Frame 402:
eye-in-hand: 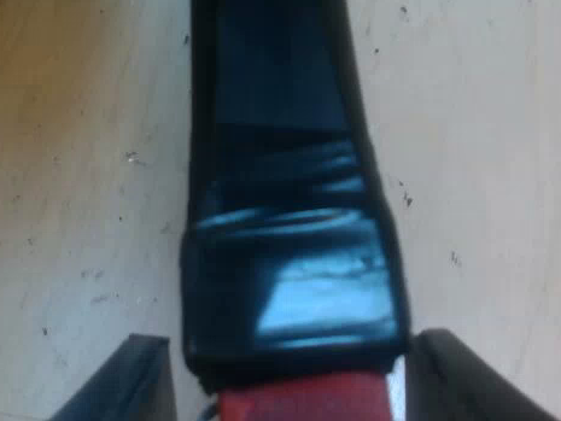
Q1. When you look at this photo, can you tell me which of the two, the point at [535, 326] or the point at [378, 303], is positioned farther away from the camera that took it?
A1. the point at [535, 326]

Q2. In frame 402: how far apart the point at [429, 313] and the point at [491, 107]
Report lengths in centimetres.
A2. 8.2 centimetres

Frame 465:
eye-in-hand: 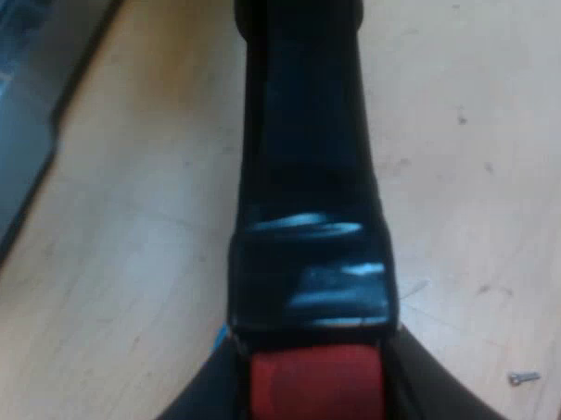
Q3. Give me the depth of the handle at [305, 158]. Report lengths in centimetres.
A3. 9.9 centimetres

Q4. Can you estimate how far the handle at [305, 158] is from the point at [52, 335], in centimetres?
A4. 18.2 centimetres

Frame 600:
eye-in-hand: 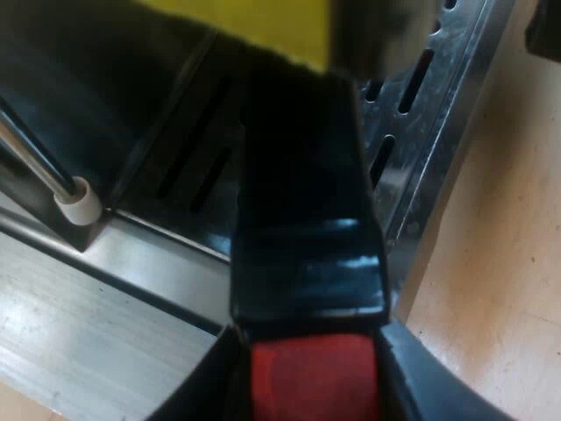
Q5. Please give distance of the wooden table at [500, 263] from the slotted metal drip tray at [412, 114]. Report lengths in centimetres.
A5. 9.2 centimetres

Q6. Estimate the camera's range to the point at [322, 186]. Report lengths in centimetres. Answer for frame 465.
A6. 9.6 centimetres

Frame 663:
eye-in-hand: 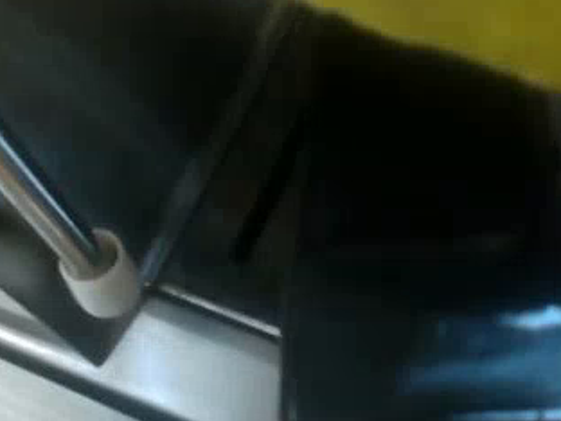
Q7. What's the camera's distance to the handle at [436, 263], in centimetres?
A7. 8.7 centimetres

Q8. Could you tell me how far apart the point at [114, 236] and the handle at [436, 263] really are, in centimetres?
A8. 13.5 centimetres

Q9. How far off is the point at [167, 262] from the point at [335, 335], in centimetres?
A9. 16.6 centimetres

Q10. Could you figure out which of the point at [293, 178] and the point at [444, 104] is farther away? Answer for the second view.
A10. the point at [444, 104]

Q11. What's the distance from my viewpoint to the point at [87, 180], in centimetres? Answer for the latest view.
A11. 22.1 centimetres

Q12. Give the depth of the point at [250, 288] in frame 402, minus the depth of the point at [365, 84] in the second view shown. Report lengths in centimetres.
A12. -18.5 centimetres

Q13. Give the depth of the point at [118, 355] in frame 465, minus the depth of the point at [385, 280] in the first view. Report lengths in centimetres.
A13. 14.8 centimetres

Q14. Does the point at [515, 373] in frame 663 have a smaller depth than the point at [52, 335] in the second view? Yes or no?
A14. yes

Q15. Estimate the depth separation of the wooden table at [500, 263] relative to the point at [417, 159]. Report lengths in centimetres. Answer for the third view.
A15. 4.1 centimetres

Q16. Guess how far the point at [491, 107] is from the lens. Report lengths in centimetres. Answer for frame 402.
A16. 27.1 centimetres

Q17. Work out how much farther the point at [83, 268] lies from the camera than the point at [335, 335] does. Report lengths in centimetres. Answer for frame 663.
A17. 12.4 centimetres

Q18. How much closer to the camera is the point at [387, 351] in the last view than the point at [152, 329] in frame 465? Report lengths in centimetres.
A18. 15.5 centimetres

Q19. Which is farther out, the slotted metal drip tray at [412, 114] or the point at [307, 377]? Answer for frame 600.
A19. the slotted metal drip tray at [412, 114]

